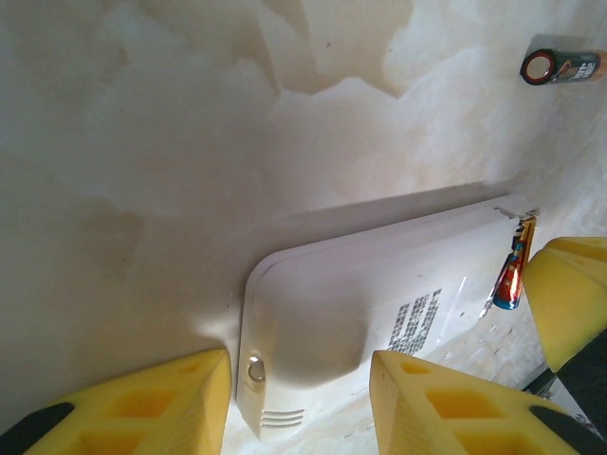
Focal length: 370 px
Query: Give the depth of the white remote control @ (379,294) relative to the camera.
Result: 87 mm
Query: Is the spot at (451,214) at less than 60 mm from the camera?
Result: no
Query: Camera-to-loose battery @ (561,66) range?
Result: 109 mm
